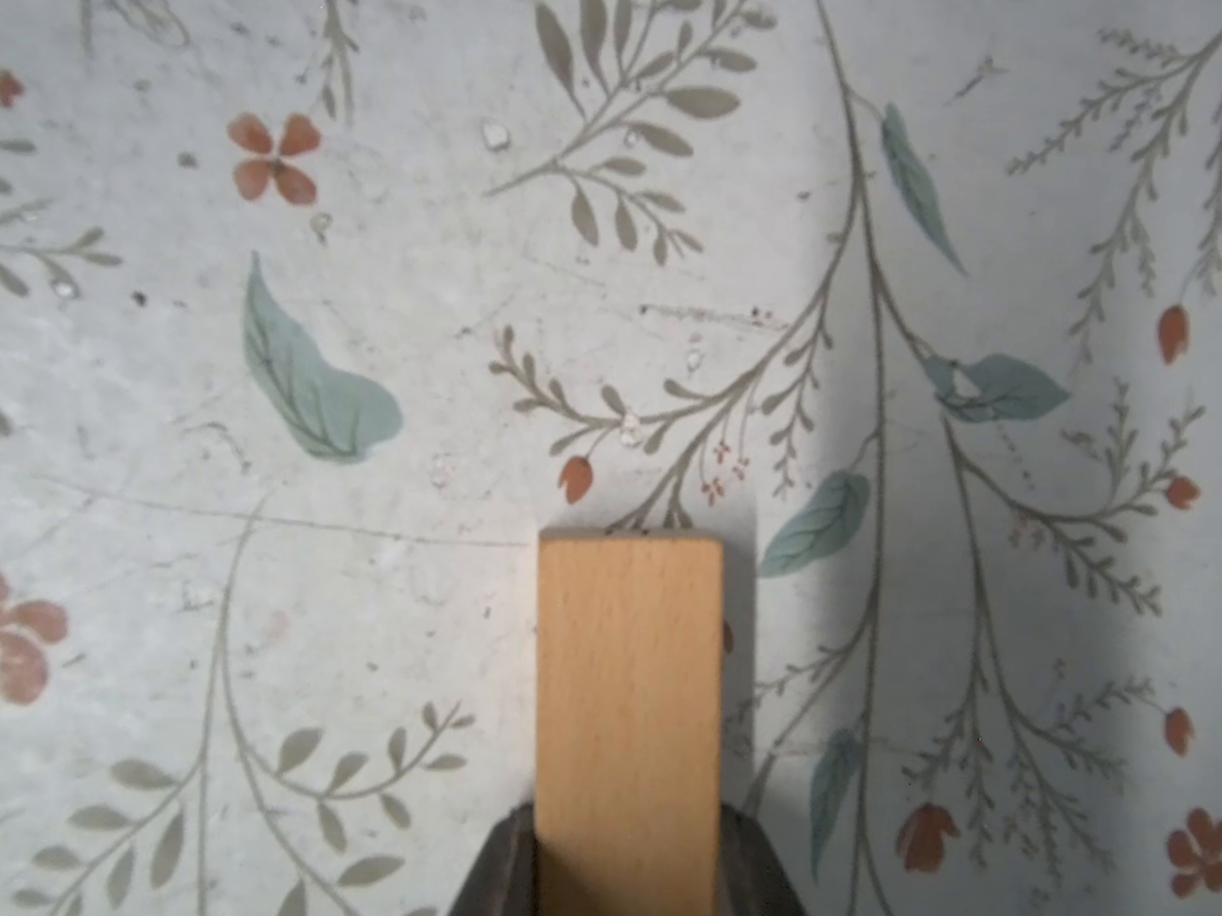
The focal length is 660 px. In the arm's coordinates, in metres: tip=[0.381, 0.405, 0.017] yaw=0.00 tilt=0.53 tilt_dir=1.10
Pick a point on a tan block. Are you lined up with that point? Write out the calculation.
Tan block: pixel (626, 679)
Going straight down, the gripper lands at: (637, 856)
Error right in the picture ≈ -0.004 m
Error up in the picture ≈ 0.026 m
Picture right, in the arm's axes = (cos(yaw), sin(yaw)) = (cos(0.00), sin(0.00)) = (1.000, 0.000)
Picture up, in the arm's axes = (-sin(yaw), cos(yaw)) = (0.000, 1.000)
Move = error right × picture right + error up × picture up = -0.004 × (1.000, 0.000) + 0.026 × (0.000, 1.000) = (-0.004, 0.026) m
Goal = tip + move = (0.381, 0.405) + (-0.004, 0.026) = (0.377, 0.431) m
Length of the move = √((-0.004)² + 0.026²) = 0.026 m
Lined up (within 0.02 m)? 0.026 ≥ 0.02, so no
